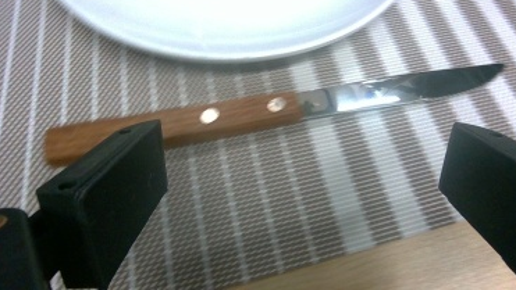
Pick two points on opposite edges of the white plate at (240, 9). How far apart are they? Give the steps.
Actual span ≈ 14.0 cm
Edge pixels: (68, 9), (384, 9)
Apparent span = 384 - 68 = 316 px
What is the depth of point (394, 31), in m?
0.156
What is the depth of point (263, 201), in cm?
11.7
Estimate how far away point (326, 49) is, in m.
0.149
